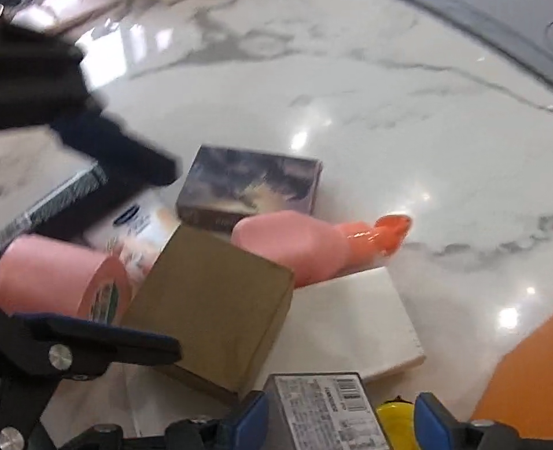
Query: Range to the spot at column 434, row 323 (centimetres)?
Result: 24.7 cm
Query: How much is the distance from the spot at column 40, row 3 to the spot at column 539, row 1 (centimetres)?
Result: 152.5 cm
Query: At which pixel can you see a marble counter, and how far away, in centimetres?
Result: column 408, row 111, 36.9 cm
